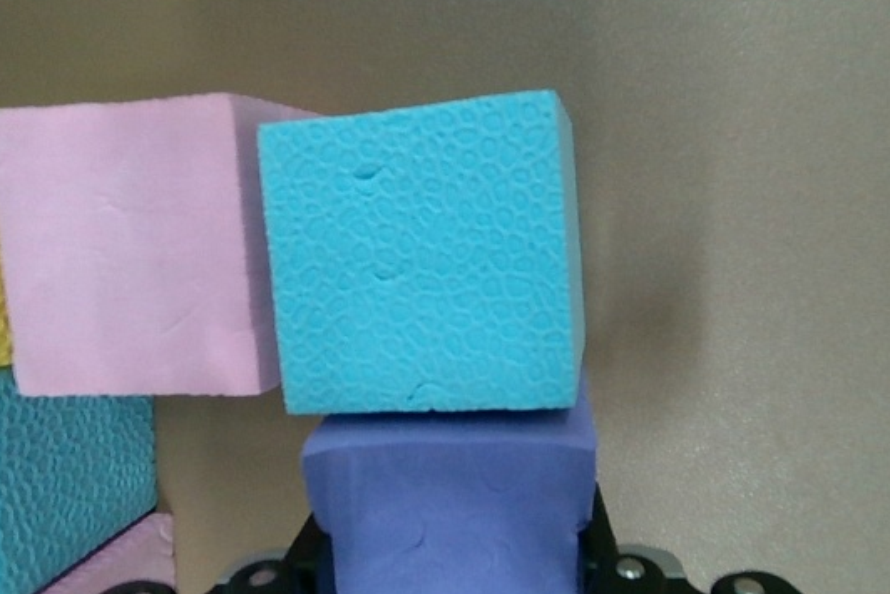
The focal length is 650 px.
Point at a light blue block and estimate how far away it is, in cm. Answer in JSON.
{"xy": [425, 226], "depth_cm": 12.2}
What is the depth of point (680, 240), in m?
0.175
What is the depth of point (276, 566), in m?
0.116
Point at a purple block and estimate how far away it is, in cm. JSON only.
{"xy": [455, 516], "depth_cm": 12.5}
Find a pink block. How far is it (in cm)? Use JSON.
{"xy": [127, 211], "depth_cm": 13.3}
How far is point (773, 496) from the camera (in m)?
0.178
